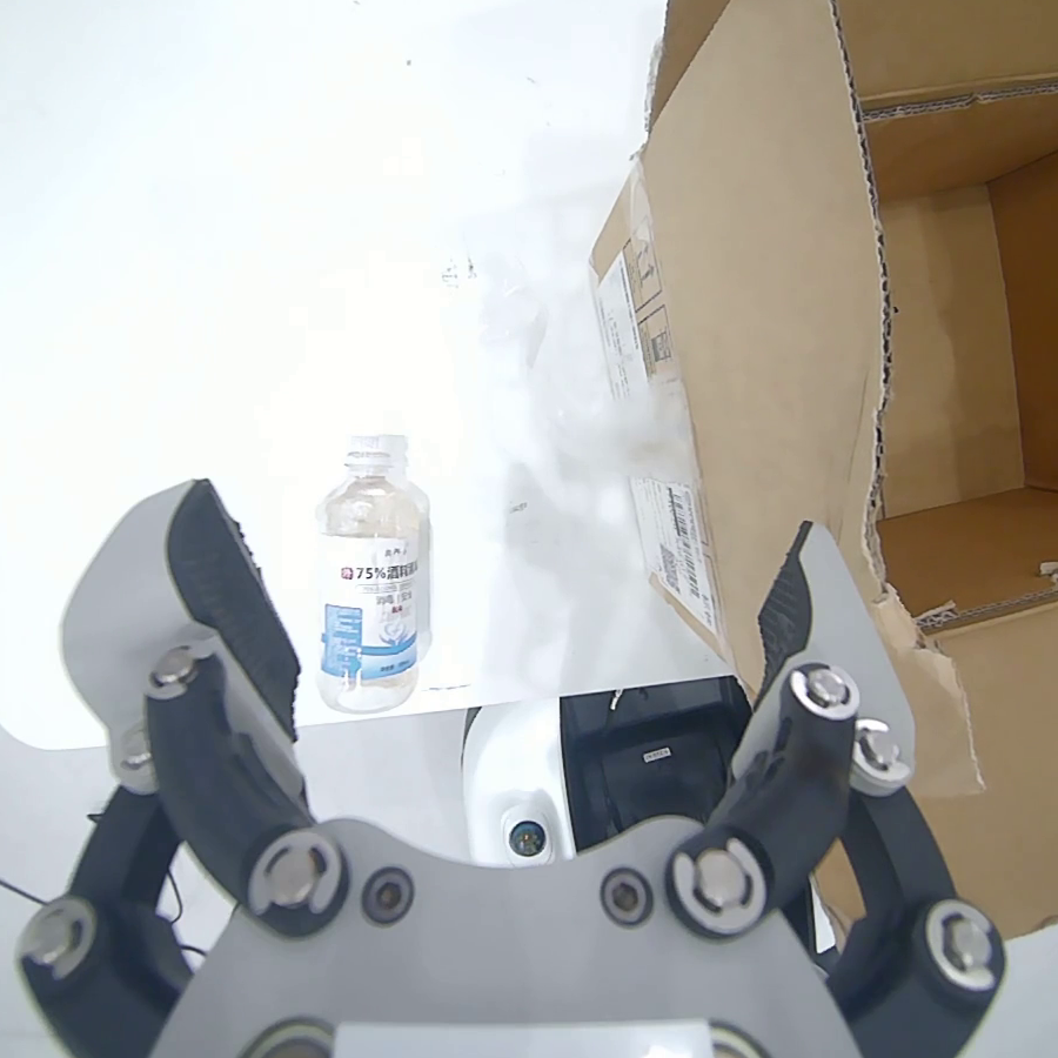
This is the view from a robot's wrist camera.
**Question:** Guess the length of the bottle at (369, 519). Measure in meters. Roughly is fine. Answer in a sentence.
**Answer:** It measures roughly 0.18m.

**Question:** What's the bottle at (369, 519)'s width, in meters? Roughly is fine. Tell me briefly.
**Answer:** About 0.06m, judging by the image.

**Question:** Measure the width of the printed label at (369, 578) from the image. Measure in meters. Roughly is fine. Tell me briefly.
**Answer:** 0.06m, roughly.

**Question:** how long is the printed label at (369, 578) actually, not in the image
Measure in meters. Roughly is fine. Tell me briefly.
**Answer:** About 0.09m, I think.

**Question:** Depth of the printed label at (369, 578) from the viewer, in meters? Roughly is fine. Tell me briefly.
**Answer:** Roughly 0.35m from the viewpoint.

